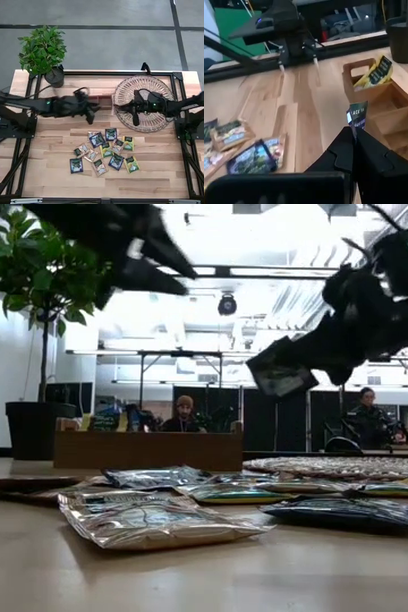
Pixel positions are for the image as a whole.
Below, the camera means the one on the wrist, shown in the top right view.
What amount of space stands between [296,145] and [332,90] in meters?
0.173

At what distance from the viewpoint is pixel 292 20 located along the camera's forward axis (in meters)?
0.524

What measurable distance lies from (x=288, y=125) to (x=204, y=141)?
0.160 meters

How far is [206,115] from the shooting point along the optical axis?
462 millimetres

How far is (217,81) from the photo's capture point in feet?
2.109

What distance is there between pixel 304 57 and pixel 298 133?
32.4 centimetres

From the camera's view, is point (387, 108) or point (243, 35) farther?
point (243, 35)

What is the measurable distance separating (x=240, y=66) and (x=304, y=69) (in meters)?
0.233

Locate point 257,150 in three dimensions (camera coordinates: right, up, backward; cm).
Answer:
(-7.6, -7.8, -31.0)

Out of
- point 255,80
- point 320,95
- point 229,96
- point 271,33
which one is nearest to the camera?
point 320,95

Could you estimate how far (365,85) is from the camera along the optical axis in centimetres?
34.5

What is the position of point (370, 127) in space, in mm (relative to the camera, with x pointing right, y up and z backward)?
(88, -35, -240)

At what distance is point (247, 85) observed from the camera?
1.829ft

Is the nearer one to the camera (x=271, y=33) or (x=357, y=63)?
(x=357, y=63)

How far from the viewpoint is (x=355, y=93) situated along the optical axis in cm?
31.1

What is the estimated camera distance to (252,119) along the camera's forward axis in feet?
1.326

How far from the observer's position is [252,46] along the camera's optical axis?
1027mm
